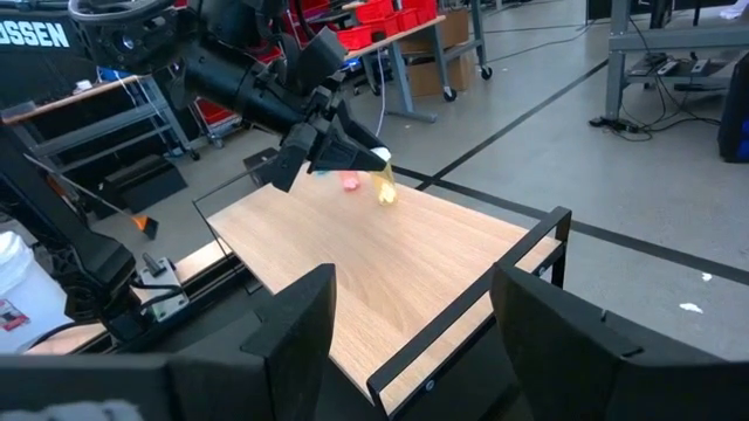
### 60 cm forward along the gripper axis — would that still leave it short of the yellow medicine bottle? (Y/N)
N

### How much left-right adjustment before the fingers are lined up with the yellow medicine bottle? Measure in centimetres.
0.3 to the left

